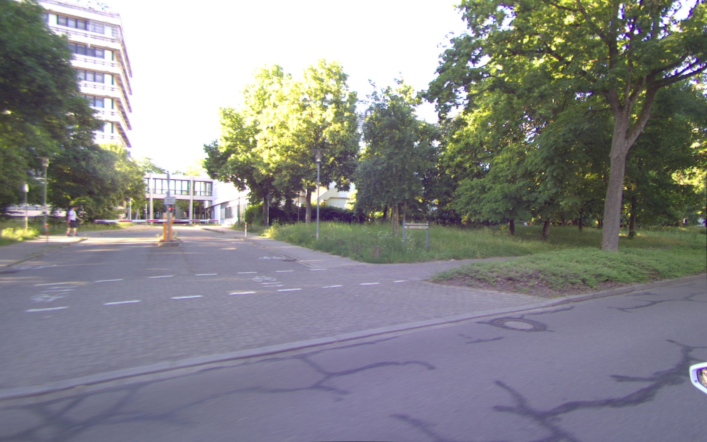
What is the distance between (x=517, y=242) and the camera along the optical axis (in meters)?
16.7

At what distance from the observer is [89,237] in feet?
61.0

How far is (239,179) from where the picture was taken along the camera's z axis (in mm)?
29980

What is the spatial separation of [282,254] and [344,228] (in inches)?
198

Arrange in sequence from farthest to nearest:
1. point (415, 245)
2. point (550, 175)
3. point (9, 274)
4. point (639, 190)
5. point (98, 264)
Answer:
point (639, 190), point (550, 175), point (415, 245), point (98, 264), point (9, 274)

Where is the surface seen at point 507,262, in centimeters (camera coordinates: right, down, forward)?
(375, 92, 899)

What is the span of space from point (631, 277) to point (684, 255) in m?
4.73

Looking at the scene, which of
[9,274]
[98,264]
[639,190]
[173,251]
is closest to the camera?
[9,274]

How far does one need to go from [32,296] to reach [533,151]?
63.2ft

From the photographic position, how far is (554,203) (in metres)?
18.1

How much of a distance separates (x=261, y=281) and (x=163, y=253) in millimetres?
5878

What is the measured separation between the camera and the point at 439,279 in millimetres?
8892

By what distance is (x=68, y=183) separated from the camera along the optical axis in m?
30.0

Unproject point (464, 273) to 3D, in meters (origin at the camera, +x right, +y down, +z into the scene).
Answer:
(2.67, 1.16, 8.91)

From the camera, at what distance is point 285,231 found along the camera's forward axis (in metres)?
20.1

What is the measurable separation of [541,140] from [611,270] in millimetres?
10204

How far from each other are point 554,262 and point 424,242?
6.22 meters

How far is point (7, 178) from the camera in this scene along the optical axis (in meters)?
22.4

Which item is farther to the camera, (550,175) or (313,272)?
(550,175)

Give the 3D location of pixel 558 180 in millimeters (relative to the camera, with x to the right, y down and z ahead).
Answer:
(9458, -1930, 16913)

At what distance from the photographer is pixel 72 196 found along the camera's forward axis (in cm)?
3202

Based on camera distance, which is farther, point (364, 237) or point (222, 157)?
point (222, 157)

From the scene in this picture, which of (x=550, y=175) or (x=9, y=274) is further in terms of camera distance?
(x=550, y=175)
